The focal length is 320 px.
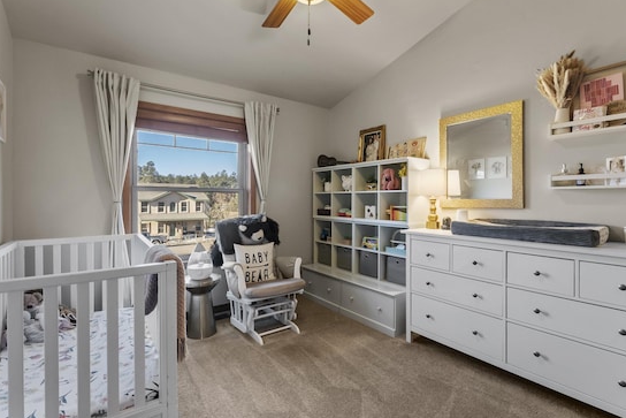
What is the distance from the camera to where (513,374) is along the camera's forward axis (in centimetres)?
222

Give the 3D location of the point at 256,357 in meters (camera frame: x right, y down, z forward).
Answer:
(-0.42, 1.09, 2.42)

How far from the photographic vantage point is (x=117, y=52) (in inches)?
102

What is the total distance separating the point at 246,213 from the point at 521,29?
2.92m

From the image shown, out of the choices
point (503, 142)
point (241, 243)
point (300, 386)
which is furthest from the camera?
point (241, 243)

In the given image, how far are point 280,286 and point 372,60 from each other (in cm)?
236

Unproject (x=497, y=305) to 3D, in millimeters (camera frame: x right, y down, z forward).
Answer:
(1191, 622, 2143)

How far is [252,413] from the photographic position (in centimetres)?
181

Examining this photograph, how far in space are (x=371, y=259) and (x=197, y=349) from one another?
5.79ft

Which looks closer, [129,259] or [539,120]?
[539,120]

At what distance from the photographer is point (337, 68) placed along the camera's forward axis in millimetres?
3282

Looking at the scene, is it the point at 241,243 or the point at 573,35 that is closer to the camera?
the point at 573,35

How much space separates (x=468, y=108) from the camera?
2.72 meters

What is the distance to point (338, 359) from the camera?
2.40 meters

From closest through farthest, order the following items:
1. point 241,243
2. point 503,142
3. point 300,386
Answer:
point 300,386 < point 503,142 < point 241,243

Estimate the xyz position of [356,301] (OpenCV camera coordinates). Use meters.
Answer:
(0.41, 0.88, 3.14)

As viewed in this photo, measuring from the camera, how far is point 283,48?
114 inches

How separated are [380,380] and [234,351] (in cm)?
110

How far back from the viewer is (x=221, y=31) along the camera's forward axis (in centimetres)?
258

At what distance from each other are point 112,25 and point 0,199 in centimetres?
145

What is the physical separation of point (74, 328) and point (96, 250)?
0.87 m

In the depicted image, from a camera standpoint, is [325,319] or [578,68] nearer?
[578,68]

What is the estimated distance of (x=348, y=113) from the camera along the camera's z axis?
3.83 m
